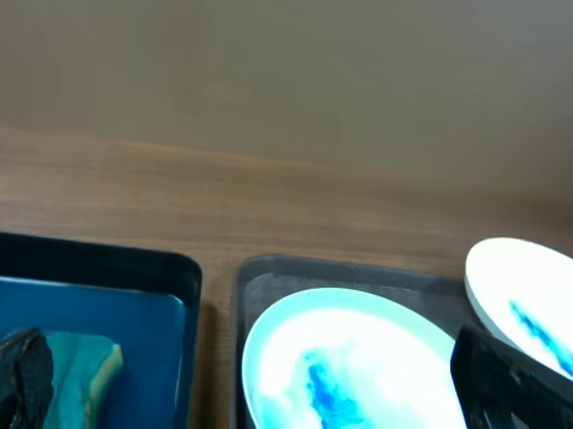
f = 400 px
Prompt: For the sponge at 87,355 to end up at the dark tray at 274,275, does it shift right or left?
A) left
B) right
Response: B) right

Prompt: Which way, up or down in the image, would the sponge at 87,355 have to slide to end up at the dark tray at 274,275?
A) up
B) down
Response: A) up

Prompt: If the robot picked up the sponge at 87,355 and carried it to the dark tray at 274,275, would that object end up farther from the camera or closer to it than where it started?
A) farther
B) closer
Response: A) farther

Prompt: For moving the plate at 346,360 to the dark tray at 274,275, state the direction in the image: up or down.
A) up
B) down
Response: A) up

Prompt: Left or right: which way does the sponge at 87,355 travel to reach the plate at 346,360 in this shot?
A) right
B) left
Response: A) right

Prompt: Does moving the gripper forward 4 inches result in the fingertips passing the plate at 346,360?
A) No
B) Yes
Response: A) No

